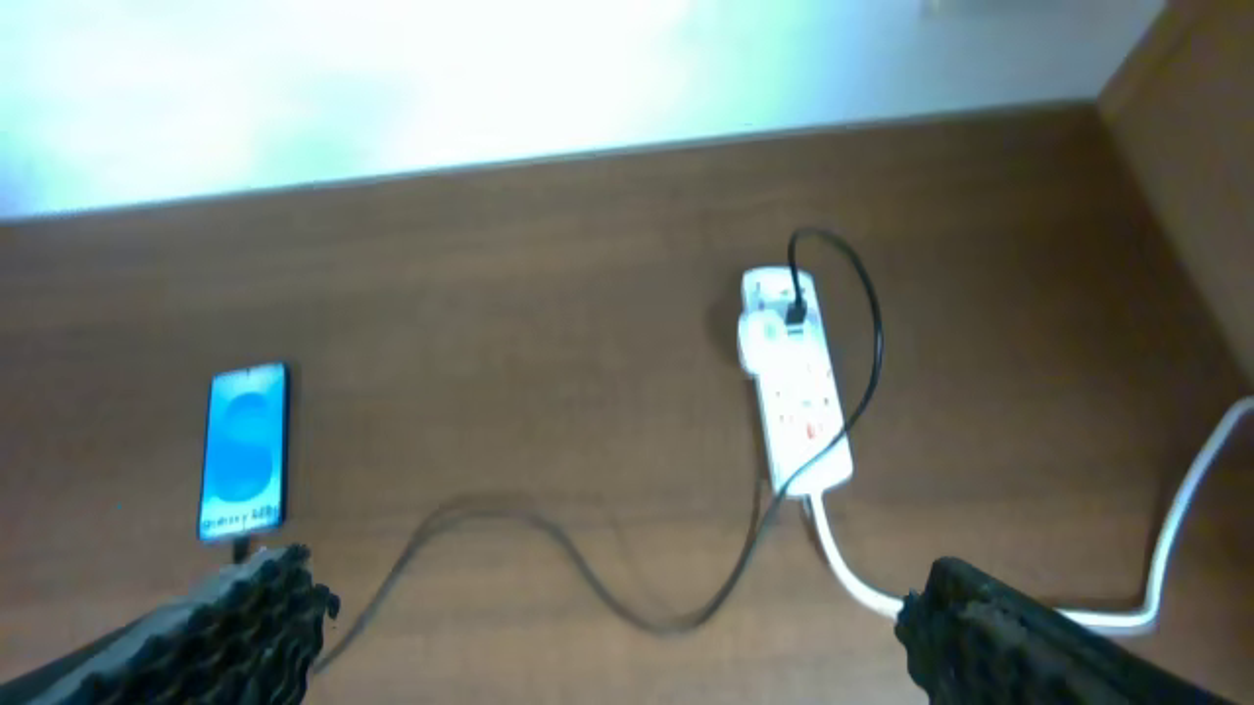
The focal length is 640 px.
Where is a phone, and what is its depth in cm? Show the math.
Pixel: (245, 429)
Endpoints: (241, 536), (246, 368)
Span in the image = sqrt((246 - 241)^2 + (536 - 368)^2) = 168 px
Actual span ≈ 16.0 cm
Depth = focal length * actual span / span in the image = 640 * 16.0 / 168 = 61.0 cm
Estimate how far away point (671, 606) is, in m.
0.505
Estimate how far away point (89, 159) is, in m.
0.663
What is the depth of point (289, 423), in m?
0.594
